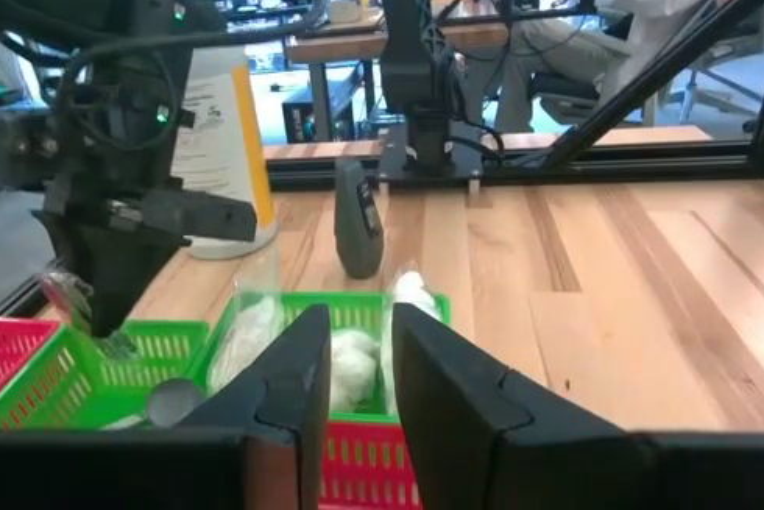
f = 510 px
Q1. Robot, how far are your fingertips from the bottle located at 219,161?
A1. Roughly 400 millimetres

